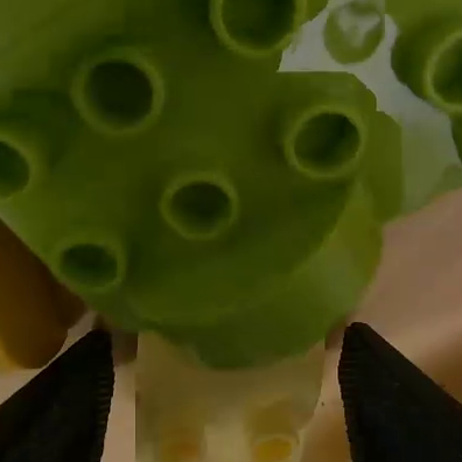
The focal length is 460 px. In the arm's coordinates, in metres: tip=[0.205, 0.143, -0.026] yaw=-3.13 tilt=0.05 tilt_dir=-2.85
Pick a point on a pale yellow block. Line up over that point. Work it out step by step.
Pale yellow block: pixel (229, 391)
Where the gripper would land: (229, 351)
Offset right in the picture ~ -0.001 m
Offset up in the picture ~ 0.000 m
Picture right, in the arm's axes = (cos(yaw), sin(yaw)) = (cos(-3.13), sin(-3.13)) = (-1.000, -0.012)
Picture up, in the arm's axes = (-sin(yaw), cos(yaw)) = (0.012, -1.000)
Move = offset right * picture right + offset up * picture up = -0.001 * (-1.000, -0.012) + 0.000 * (0.012, -1.000) = (0.001, 0.000) m
Target = tip + move = (0.205, 0.143) + (0.001, 0.000) = (0.206, 0.143) m
Distance to move = sqrt(0.001**2 + 0.000**2) = 0.001 m
Lined up before the move (within 0.02 m)? 0.001 < 0.02, so yes
